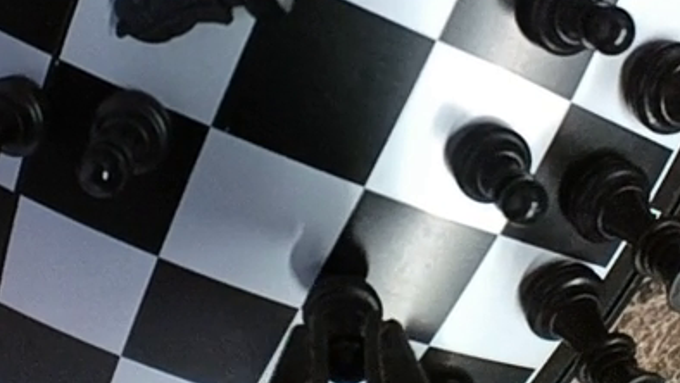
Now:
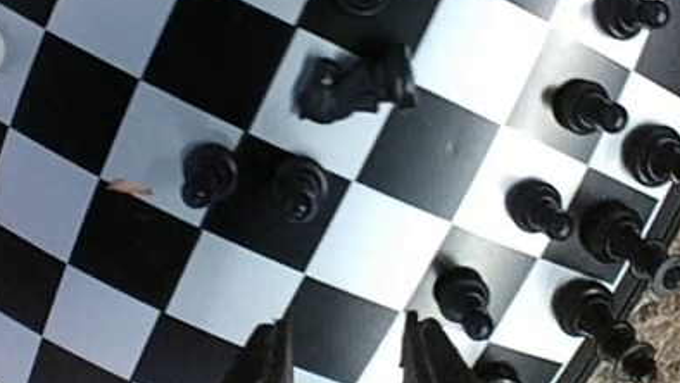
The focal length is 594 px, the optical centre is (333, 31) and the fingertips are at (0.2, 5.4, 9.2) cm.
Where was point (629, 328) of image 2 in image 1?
[626, 343]
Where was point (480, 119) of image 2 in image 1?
[402, 31]
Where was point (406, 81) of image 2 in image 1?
out of view
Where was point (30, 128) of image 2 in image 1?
out of view
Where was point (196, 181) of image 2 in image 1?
out of view
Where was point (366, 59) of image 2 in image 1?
out of view
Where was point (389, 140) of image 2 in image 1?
[261, 65]
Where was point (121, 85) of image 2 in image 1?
out of view
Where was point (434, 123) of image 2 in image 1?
[328, 37]
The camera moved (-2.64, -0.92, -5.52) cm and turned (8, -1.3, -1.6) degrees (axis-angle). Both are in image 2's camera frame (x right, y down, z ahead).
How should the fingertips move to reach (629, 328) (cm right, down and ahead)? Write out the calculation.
Same point in image 1: (626, 343)
Lens distortion: large, but it mostly cancels out here
Without the rotation = (626, 343) rotated by (-8, 1.3, 1.6) degrees = (660, 472)
Shift in y = 472 - 328 = 144 px
Pixels from centre = 472 - 31 = 441 px
Depth = (focal length * move down - pixels from centre * move ahead) / shift = (594 * (-0.92) - 441 * (-5.52)) / 144 = (-546.48 - (-2434.32)) / 144 = 1887.84 / 144 = 13.1 cm
Right of the camera ≈ 7.9 cm
Down from the camera ≈ 7.9 cm
From the fingertips = (right, down, depth) - fingertips = (7.9, 7.9, 13.1) - (0.2, 5.4, 9.2) = (7.7, 2.5, 3.9) cm
If I closed now, would that point be between the fingertips? no
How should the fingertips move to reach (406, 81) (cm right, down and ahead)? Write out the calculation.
Same point in image 1: out of view, so can't triangulate
Depth ≈ 14.2 cm
Right of the camera = (x - centre x) * depth / focal length = (406 - 333) * 14.2 / 594 = 1.7 cm
Down from the camera = (y - centre y) * depth / focal length = (81 - 31) * 14.2 / 594 = 1.2 cm
From the fingertips = (right, down, depth) - fingertips = (1.7, 1.2, 14.2) - (0.2, 5.4, 9.2) = (1.5, -4.2, 5.0) cm
If I closed now, would that point be between the fingertips? no
